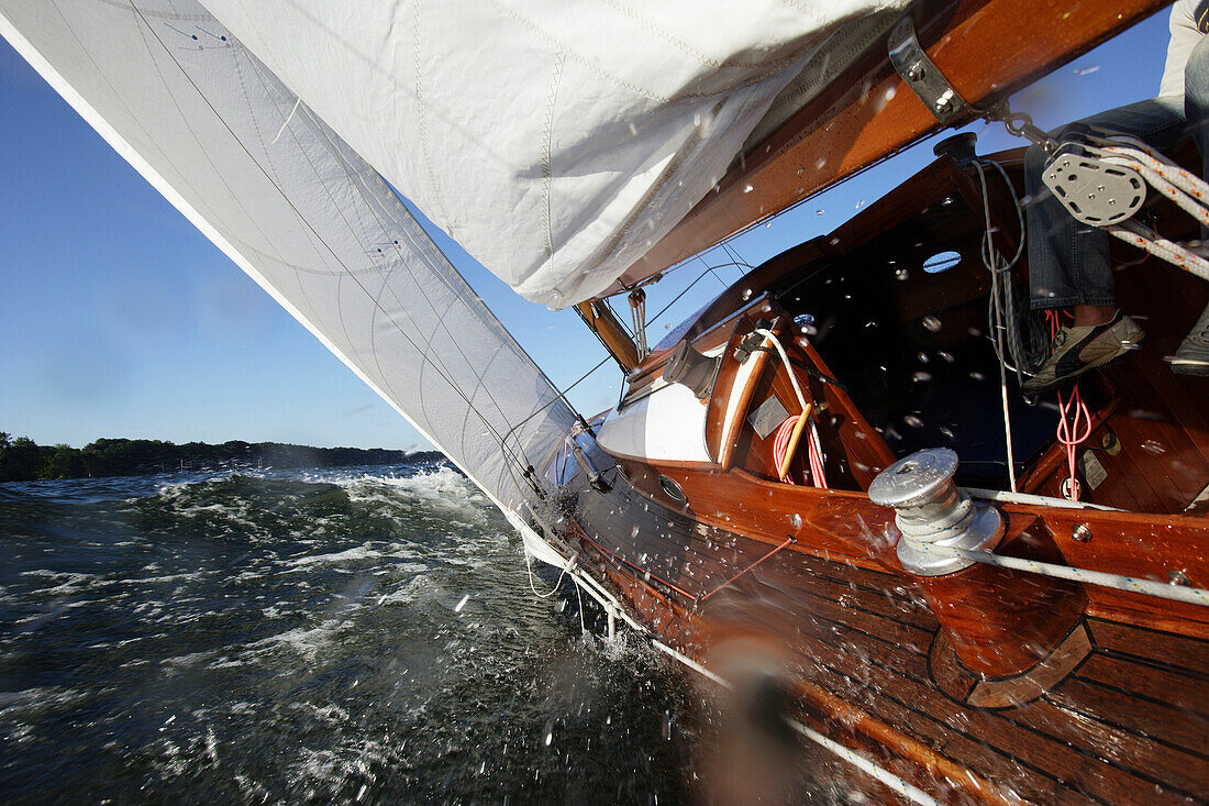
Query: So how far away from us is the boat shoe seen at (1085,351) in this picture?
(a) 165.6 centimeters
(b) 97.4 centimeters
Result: b
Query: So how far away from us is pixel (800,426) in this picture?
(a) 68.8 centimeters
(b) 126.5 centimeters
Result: b
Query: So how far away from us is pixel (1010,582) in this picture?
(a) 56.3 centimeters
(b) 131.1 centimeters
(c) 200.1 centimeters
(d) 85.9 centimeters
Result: d
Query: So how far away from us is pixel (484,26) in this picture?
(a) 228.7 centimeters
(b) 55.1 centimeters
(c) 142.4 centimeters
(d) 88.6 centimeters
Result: d
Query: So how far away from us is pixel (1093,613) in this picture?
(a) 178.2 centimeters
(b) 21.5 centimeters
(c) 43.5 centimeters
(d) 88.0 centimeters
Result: d
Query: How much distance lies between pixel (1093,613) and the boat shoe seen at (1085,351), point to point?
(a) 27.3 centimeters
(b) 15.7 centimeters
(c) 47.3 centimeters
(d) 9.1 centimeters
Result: c
